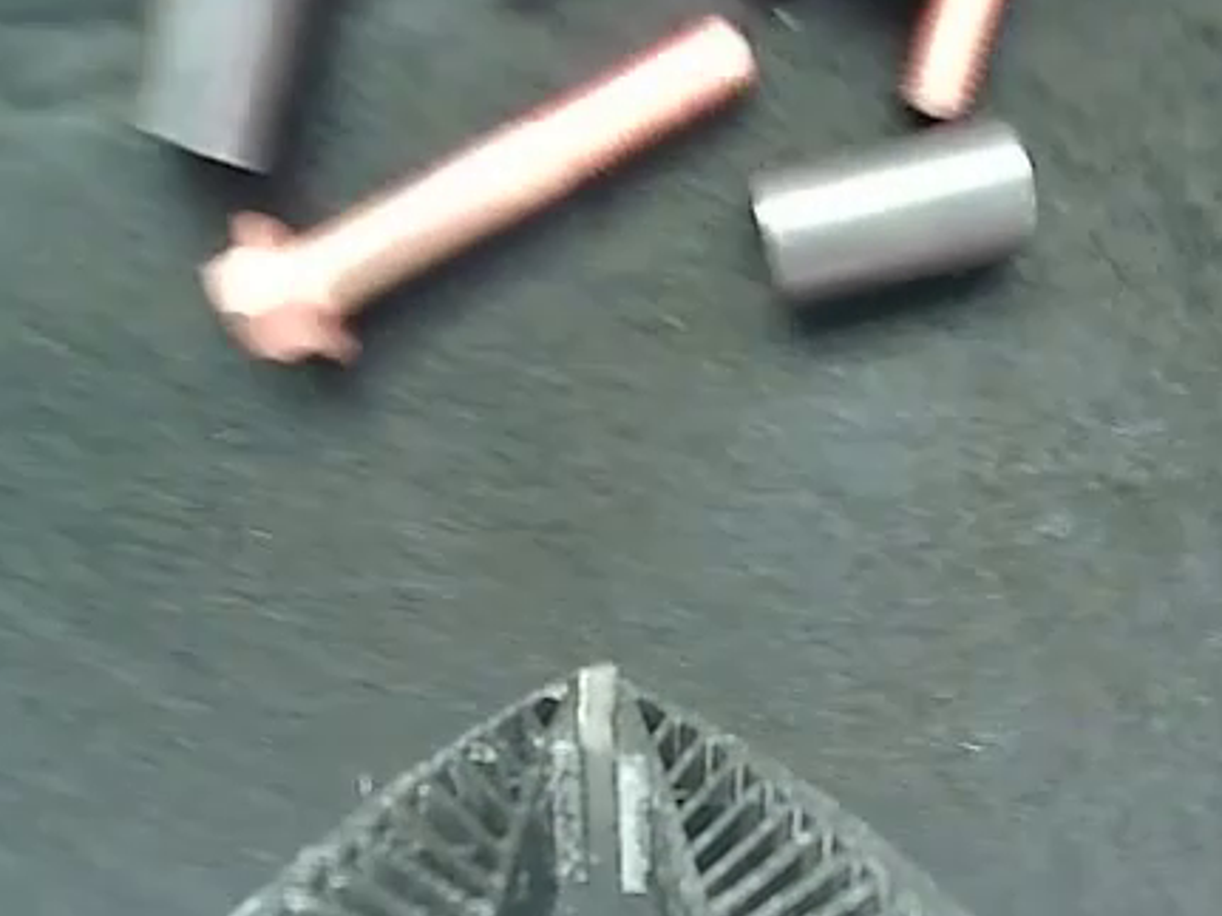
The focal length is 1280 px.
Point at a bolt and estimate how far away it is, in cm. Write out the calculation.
Location: (480, 185)
Edges: (222, 318), (741, 96)
Size in pixels = √((741 − 222)² + (318 − 96)²) = 564 px
Actual size ≈ 7.8 cm
Depth = focal length × actual size / size in pixels = 1280 × 7.8 / 564 = 17.7 cm
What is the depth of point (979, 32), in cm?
17.0
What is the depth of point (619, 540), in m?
0.187
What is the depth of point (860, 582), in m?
0.189
